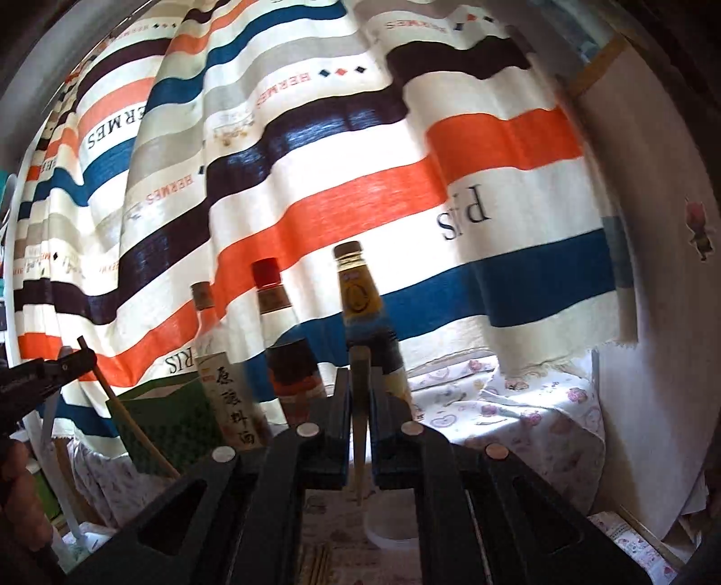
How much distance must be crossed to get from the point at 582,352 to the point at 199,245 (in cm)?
52.9

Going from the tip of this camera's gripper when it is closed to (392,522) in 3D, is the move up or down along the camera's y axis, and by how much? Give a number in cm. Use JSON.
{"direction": "down", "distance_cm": 19.9}

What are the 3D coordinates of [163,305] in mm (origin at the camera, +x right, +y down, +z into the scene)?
(-306, 2, 355)

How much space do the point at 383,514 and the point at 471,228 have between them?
31.3 centimetres

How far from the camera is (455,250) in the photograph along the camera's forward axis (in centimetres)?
31.4

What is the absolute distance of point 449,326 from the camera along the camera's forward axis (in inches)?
13.21

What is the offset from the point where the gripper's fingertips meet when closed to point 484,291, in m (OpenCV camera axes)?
(0.117, -0.048, 0.111)

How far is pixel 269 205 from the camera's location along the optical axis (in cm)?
34.4

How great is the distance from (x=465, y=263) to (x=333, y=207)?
0.169m

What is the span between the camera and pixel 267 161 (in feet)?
1.049

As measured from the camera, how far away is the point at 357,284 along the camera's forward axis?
0.288 m

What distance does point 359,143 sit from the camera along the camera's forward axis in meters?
0.298

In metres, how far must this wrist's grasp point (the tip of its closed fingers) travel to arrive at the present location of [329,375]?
0.240

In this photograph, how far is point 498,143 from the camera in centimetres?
20.6

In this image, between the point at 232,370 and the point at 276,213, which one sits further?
the point at 276,213

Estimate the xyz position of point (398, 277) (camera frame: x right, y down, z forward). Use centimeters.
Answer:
(4.7, -3.1, 32.5)

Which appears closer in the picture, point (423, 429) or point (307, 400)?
point (423, 429)

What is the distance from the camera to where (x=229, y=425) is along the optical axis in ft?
1.036

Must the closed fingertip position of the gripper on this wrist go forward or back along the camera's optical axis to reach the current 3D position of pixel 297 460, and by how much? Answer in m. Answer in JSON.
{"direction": "back", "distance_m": 0.065}

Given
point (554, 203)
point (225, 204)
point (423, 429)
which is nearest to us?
point (423, 429)

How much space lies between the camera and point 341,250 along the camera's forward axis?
294 mm

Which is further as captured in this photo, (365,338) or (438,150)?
(365,338)

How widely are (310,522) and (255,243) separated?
0.395 m

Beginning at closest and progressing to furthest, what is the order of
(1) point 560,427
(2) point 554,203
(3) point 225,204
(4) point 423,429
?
(4) point 423,429, (2) point 554,203, (1) point 560,427, (3) point 225,204

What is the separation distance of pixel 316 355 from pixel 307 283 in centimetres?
9.6

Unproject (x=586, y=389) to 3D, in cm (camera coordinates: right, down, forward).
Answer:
(29.7, 11.2, 25.4)

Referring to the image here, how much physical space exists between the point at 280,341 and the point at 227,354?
0.073 m
